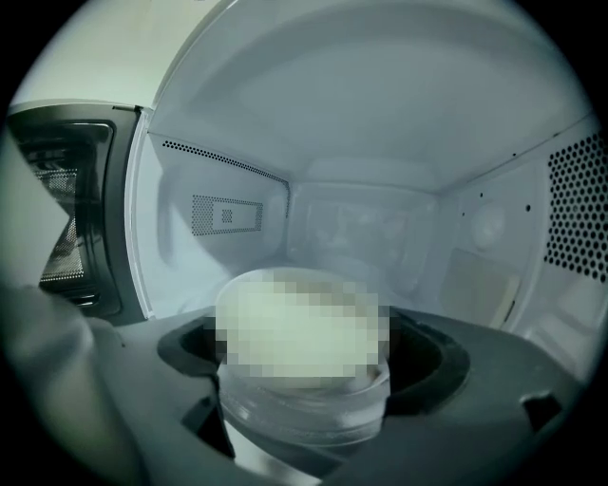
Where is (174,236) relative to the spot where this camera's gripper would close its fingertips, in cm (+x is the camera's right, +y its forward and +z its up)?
(-14.0, 2.4, 5.9)

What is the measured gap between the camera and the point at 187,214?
0.147 m

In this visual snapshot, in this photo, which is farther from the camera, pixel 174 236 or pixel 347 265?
pixel 347 265

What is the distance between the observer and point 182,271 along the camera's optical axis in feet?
0.454

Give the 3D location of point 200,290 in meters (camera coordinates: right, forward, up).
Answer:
(-0.124, 0.147, -0.059)

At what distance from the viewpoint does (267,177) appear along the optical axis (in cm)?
22.8

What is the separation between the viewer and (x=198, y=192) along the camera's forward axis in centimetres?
15.1

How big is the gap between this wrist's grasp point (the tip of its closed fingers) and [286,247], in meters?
0.206

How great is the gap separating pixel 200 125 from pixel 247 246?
0.626 feet

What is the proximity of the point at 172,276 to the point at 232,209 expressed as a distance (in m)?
0.127

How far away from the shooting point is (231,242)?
216mm

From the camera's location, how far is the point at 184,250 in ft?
0.481

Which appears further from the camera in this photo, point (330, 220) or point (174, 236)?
point (330, 220)

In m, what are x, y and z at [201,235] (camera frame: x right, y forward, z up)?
(-0.139, 0.172, 0.008)

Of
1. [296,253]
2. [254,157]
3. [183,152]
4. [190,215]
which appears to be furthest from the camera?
[296,253]

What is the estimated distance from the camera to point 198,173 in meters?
0.136

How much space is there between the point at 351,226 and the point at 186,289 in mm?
257

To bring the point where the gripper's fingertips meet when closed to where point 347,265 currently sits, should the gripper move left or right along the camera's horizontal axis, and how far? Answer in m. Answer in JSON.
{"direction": "right", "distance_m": 0.086}

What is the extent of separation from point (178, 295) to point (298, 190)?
0.258 metres

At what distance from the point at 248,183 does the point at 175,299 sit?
186mm

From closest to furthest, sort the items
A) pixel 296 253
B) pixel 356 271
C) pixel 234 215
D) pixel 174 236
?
1. pixel 174 236
2. pixel 234 215
3. pixel 356 271
4. pixel 296 253

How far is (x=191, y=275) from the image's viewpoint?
14.6 centimetres

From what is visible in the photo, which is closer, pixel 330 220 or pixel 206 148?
pixel 206 148

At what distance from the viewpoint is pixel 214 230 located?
188 mm

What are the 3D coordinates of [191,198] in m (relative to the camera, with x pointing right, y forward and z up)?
(-0.138, 0.146, 0.053)

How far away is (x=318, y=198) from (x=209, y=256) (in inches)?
8.17
